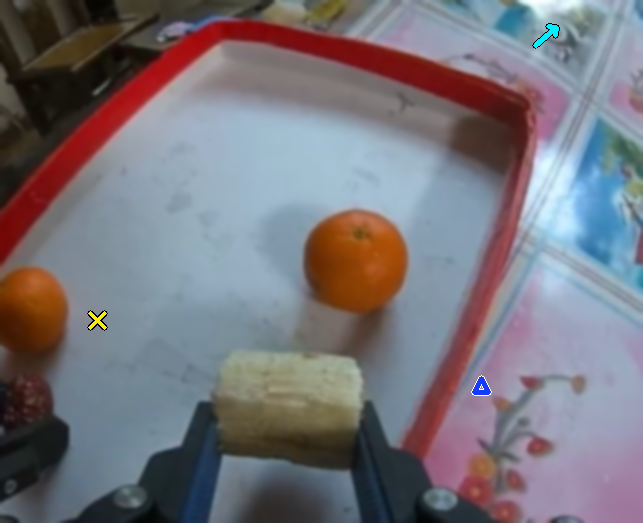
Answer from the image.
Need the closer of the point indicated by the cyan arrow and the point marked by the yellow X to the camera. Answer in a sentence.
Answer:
The point marked by the yellow X is closest.
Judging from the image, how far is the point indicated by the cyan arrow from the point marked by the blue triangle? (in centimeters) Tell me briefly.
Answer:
approx 26.9 cm
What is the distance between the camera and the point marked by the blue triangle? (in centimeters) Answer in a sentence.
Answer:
The depth is 14.3 cm.
